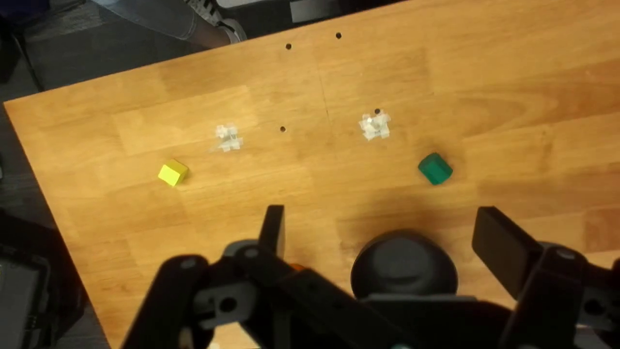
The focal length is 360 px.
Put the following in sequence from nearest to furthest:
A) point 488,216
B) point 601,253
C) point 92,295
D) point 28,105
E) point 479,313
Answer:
1. point 479,313
2. point 488,216
3. point 601,253
4. point 28,105
5. point 92,295

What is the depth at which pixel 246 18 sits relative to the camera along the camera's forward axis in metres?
1.214

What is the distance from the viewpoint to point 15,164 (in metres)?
1.586

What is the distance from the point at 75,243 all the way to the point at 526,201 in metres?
0.865

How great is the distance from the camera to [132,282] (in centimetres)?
75.5

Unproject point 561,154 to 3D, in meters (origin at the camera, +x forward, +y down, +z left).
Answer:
(0.546, -0.034, -0.384)

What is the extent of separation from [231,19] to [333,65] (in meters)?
0.723

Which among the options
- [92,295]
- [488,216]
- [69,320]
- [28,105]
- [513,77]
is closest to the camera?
[488,216]

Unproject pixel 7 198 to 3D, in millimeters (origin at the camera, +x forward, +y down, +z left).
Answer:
(1646, 99, 1408)

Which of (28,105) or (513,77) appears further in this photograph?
(28,105)

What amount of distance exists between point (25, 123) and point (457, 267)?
84.6 cm

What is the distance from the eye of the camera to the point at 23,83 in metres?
1.475

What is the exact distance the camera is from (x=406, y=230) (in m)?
0.602

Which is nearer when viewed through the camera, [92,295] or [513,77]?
[513,77]

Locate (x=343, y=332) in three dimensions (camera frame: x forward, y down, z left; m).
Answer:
(0.075, 0.033, -0.007)

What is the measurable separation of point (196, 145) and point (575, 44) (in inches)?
23.84

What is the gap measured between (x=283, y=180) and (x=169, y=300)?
541 millimetres

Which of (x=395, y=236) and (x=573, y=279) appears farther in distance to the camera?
(x=395, y=236)

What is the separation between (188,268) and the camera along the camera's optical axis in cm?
10.5

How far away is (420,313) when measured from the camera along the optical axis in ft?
0.298

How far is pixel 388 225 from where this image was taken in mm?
628

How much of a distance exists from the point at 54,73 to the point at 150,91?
1.152 m

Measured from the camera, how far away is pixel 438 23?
20.28 inches
